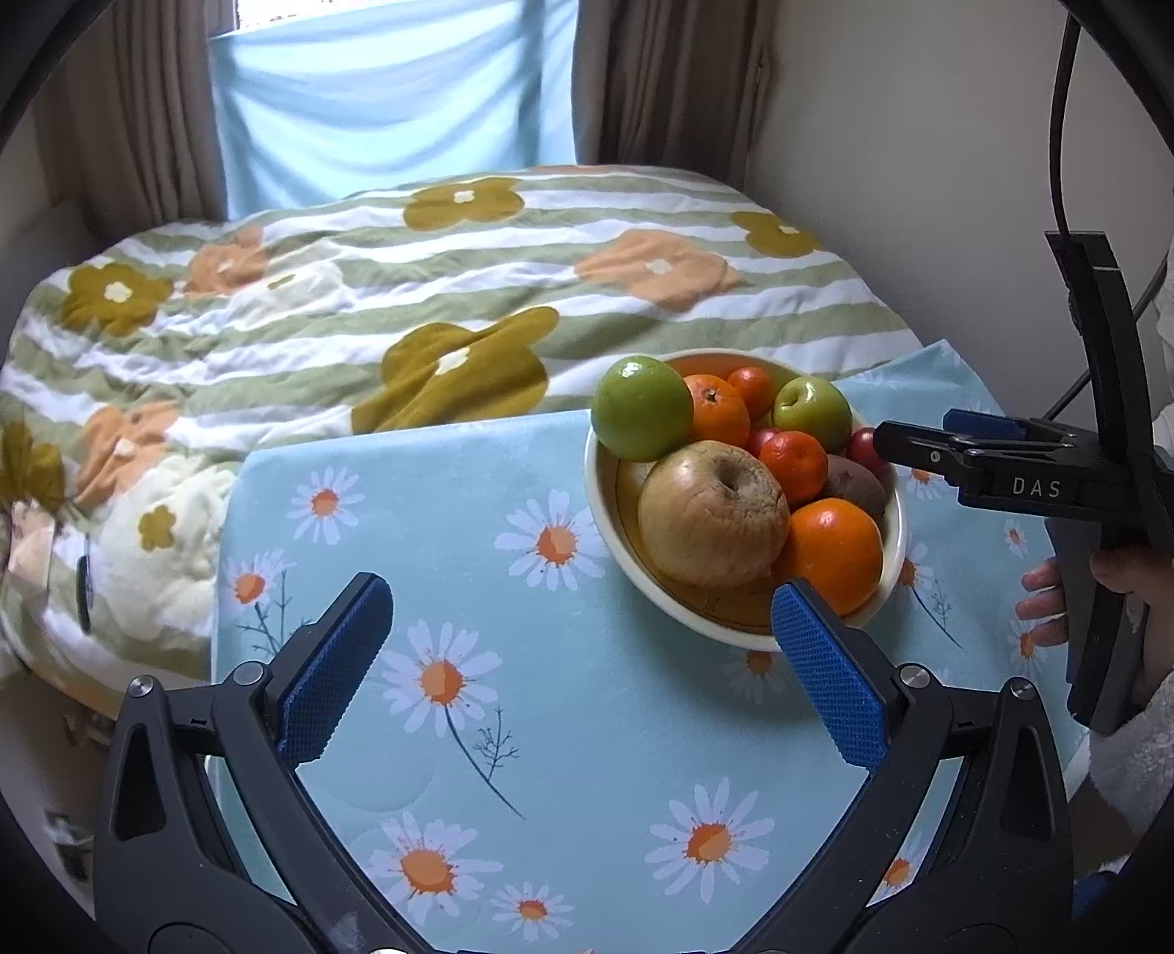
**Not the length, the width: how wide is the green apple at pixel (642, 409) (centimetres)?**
Best guess: 5.0 centimeters.

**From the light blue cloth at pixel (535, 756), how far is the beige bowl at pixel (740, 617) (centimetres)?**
Around 12.4 centimeters, point to point.

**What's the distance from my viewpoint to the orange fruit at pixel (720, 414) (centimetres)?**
It's roughly 24.2 centimeters from the lens.

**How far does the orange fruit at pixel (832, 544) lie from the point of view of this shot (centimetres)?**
That's 18.5 centimeters.

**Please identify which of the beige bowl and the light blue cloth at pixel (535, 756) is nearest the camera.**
That would be the light blue cloth.

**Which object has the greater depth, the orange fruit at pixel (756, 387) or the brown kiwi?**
The orange fruit lies farther out.

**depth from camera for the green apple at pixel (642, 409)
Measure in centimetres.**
Around 21.0 centimeters.

